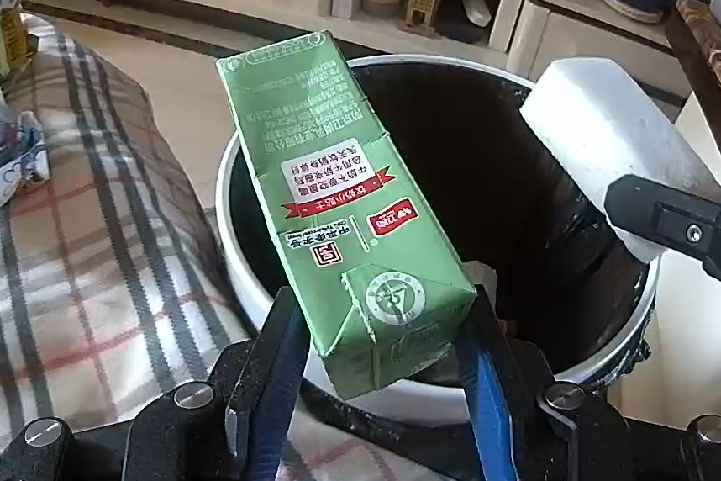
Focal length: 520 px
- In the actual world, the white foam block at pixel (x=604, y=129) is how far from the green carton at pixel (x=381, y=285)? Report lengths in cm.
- 11.4 cm
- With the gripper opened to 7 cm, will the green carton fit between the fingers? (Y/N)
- Y
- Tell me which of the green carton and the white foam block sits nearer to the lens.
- the green carton
